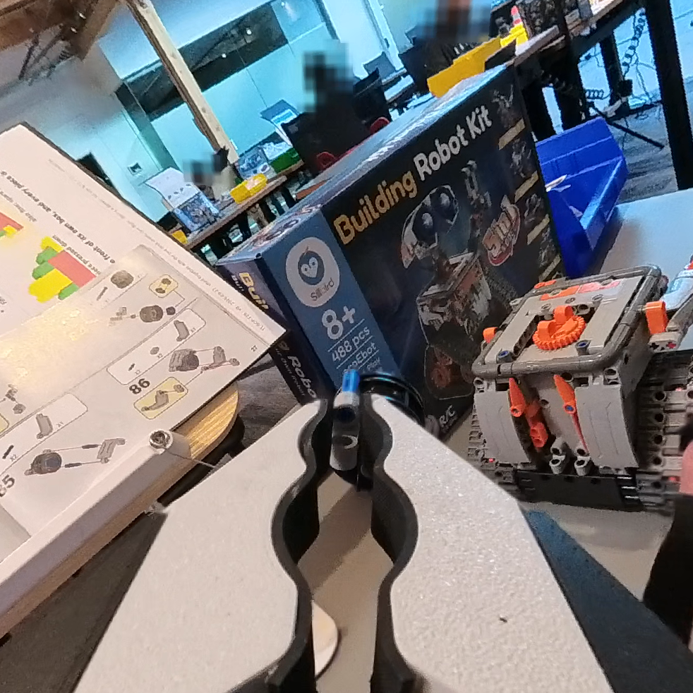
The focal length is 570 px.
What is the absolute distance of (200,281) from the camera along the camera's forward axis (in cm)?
41.5

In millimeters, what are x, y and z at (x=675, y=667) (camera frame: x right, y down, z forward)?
(40, 39, 63)

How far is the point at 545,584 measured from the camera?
75 millimetres

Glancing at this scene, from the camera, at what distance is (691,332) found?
467 mm

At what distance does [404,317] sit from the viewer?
1.536ft

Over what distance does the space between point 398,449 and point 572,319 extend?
0.266 m

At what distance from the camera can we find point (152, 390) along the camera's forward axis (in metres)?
0.359

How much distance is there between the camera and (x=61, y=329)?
37.7 centimetres

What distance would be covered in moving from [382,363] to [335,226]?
0.350 feet

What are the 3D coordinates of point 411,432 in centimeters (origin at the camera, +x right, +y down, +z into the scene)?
(1.3, 1.8, 11.4)

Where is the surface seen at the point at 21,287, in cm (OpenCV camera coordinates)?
(-22.0, -3.5, 39.9)

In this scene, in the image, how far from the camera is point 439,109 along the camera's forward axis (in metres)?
0.516

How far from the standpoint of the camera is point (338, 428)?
0.142 meters

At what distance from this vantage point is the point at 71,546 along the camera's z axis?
11.51 inches
